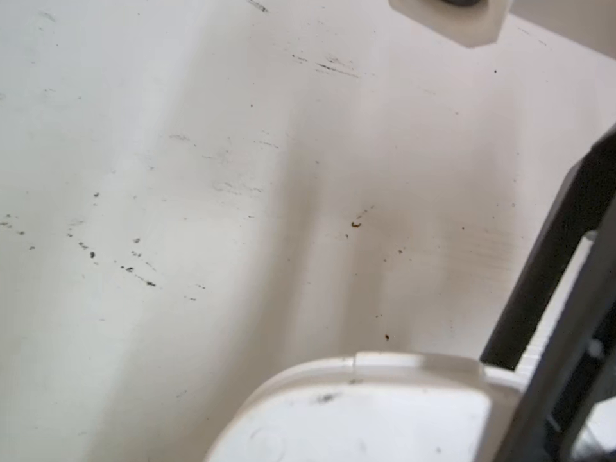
Guess how far the surface at column 11, row 32 is from the lens.
Approx. 0.251 m
How long would a straight line from the surface at column 419, row 100 to the surface at column 263, row 103 be?
Approx. 0.086 m
camera to the surface at column 52, row 283 distance pls
Approx. 0.190 m
In this picture, how far from the camera is the surface at column 58, row 253?
Approx. 0.196 m
I need to know which of the surface at column 182, row 280 and the surface at column 371, row 111 is farther from the camera.
The surface at column 371, row 111
What's the depth to the surface at column 263, row 103?
Approx. 0.237 m
